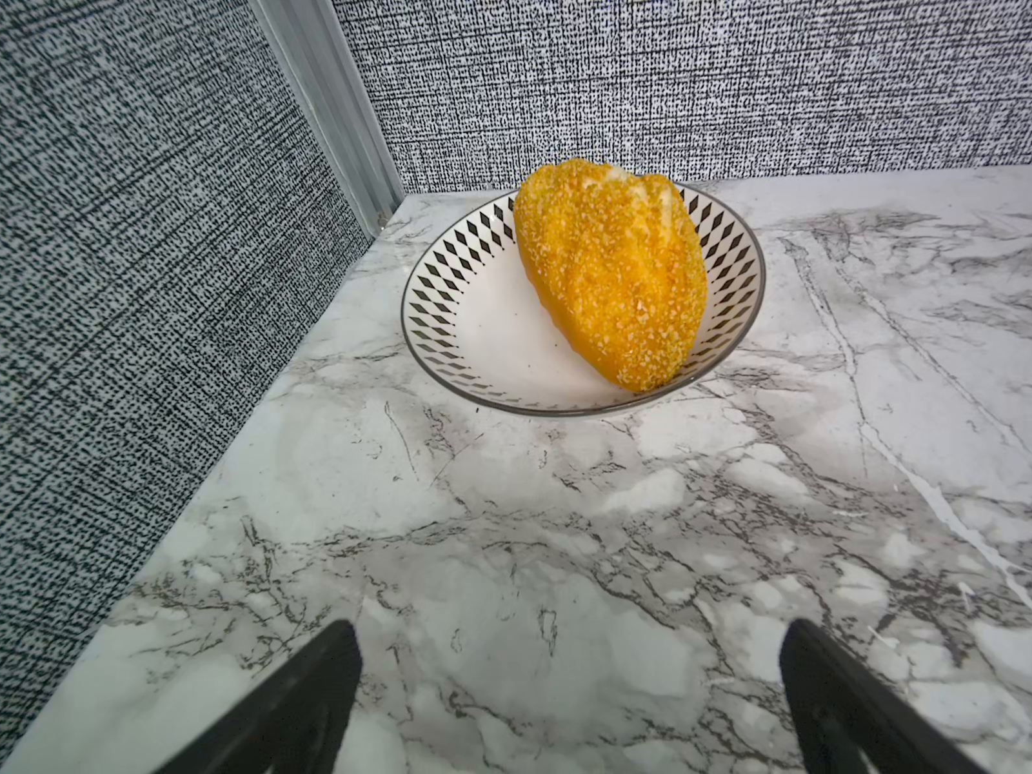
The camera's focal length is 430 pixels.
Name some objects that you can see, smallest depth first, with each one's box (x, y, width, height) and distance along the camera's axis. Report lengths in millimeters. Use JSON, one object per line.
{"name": "yellow bread", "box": [513, 159, 194, 233], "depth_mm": 197}
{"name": "white patterned bowl", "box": [401, 186, 365, 230], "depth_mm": 268}

